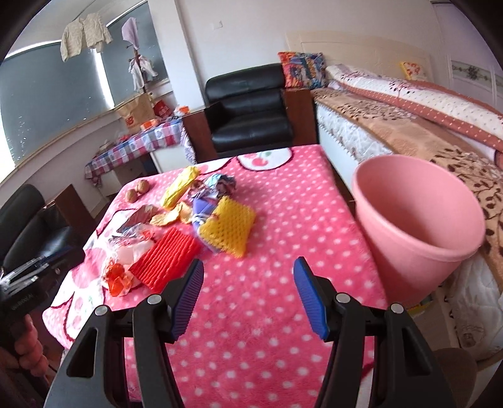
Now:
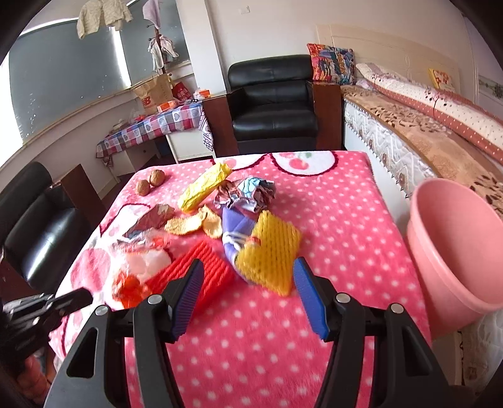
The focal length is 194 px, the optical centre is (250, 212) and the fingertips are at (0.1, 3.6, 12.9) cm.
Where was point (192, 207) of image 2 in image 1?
[172, 204]
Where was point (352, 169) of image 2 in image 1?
[306, 160]
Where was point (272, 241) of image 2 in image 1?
[229, 217]
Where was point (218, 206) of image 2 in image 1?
[191, 199]
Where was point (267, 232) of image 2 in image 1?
[225, 211]
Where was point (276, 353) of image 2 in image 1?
[234, 302]
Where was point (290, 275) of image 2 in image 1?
[244, 242]
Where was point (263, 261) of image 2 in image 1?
[220, 231]
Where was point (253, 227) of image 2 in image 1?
[215, 208]
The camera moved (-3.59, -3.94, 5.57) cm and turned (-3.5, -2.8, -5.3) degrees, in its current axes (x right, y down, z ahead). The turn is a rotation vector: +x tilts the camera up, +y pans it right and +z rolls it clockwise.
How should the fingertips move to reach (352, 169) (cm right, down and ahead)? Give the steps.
In image 1: (306, 160)
Lens distortion: too large to triangulate
Depth ≈ 28.7 cm
Right of the camera ≈ 17.2 cm
Down from the camera ≈ -7.3 cm
From the fingertips = (right, down, depth) − fingertips = (17.2, -7.3, 28.7) − (0.1, 3.6, 12.9) = (17.1, -10.9, 15.8) cm
If I closed now, would that point be between the fingertips? no
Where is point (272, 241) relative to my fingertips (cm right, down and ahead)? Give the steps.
In image 1: (229, 217)
Lens distortion: small
Without the rotation = (229, 217) rotated by (3.5, 2.8, 5.3) degrees = (239, 204)
Shift in y = 204 − 241 = -37 px
Pixels from centre = 204 − 212 = -8 px
Depth = (focal length × move down − pixels from centre × move ahead) ÷ shift = (194 × (-3.94) − (-8) × 5.57) ÷ (-37) = (-764.36 − (-44.56)) ÷ (-37) = -719.8 ÷ (-37) = 19.5 cm
Right of the camera = (x − centre x) × depth ÷ focal length = (272 − 250) × 19.5 ÷ 194 = 2.2 cm
Down from the camera = (y − centre y) × depth ÷ focal length = (241 − 212) × 19.5 ÷ 194 = 2.9 cm
From the fingertips = (right, down, depth) − fingertips = (2.2, 2.9, 19.5) − (0.1, 3.6, 12.9) = (2.1, -0.7, 6.6) cm
If I closed now, would that point be between the fingertips? no
